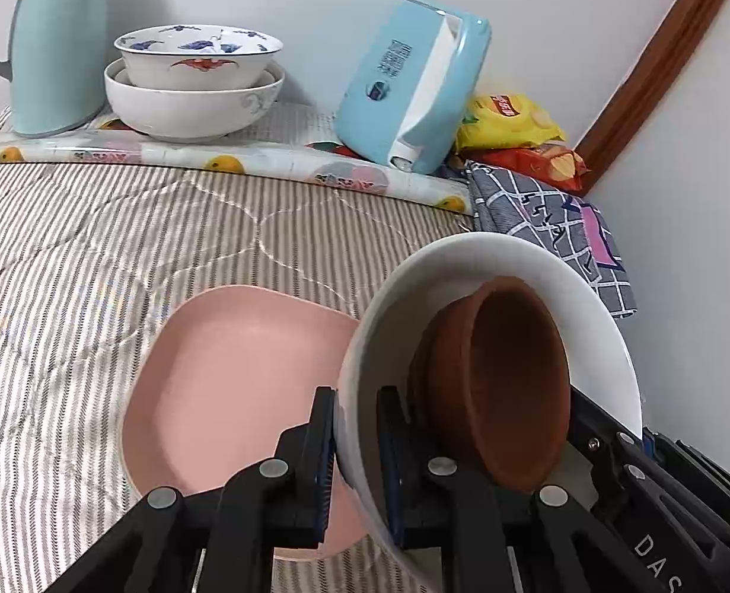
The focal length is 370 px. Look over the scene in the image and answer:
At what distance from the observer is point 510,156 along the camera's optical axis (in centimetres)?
45.7

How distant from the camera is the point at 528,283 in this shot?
13.3 centimetres

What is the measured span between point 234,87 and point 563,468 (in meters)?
0.369

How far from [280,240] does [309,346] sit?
115 mm

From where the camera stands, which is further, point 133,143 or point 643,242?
point 643,242

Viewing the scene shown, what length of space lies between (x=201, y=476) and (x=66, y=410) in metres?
0.099

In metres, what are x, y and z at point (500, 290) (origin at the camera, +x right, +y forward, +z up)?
(0.044, 0.112, 0.002)

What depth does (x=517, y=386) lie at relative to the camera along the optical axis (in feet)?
0.421

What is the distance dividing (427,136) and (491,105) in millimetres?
210

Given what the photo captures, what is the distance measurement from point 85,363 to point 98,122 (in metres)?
0.298

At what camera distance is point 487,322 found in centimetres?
12.5

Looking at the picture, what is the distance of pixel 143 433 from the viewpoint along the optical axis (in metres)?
0.154

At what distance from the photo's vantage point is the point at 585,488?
0.360ft

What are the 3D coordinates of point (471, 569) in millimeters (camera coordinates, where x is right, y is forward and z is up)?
(19, 47, -46)

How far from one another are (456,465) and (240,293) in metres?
0.168

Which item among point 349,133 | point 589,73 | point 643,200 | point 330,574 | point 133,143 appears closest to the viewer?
point 330,574

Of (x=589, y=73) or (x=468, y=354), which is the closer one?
(x=468, y=354)

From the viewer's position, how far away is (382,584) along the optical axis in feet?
0.564

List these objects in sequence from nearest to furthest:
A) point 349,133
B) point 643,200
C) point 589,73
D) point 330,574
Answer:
point 330,574 → point 349,133 → point 589,73 → point 643,200

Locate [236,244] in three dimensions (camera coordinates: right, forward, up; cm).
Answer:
(-10.3, 27.9, 4.2)

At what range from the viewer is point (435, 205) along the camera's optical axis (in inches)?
15.67

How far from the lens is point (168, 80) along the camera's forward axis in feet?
0.797

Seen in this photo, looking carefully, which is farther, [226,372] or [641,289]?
[641,289]
